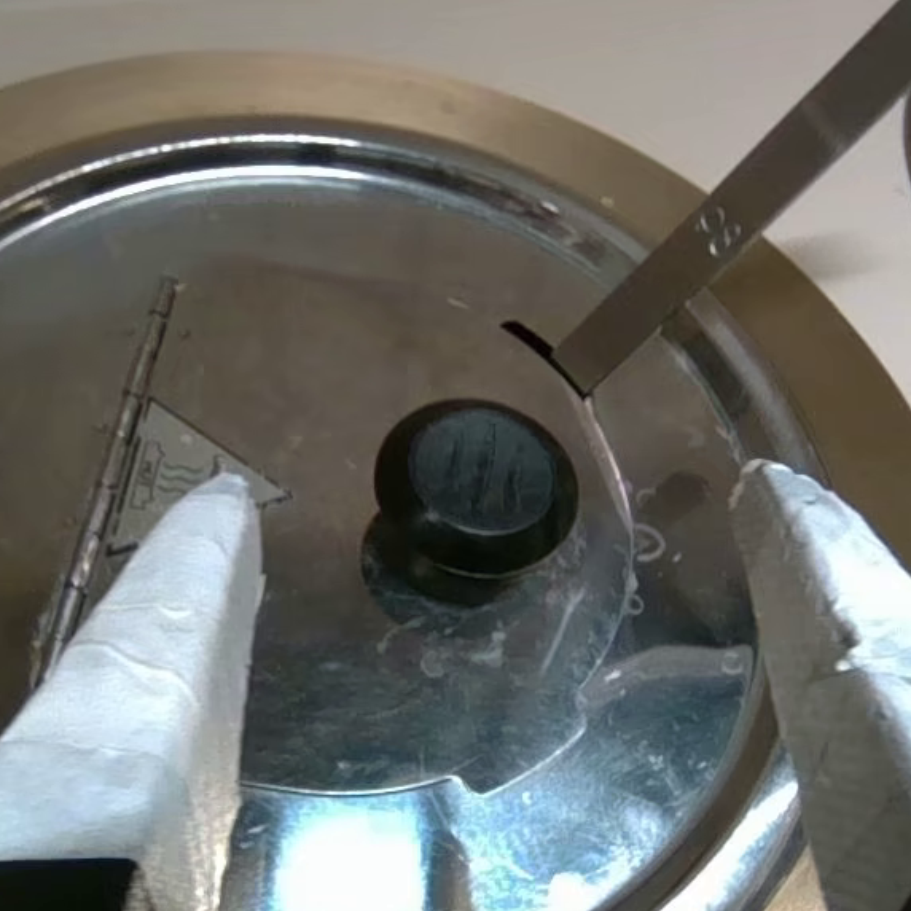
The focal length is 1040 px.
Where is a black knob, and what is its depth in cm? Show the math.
Position in the image: (475, 477)
Edges: (382, 552), (549, 435)
Apparent span = √((549 − 382)² + (552 − 435)²) = 204 px
True span ≈ 4.4 cm
Distance from the camera = focal length × true span / apparent span = 1040 × 4.4 / 204 = 22.4 cm
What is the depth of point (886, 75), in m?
0.198
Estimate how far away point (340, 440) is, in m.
0.240
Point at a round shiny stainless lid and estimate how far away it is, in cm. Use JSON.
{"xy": [516, 835], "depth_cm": 20.1}
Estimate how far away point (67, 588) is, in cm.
21.2
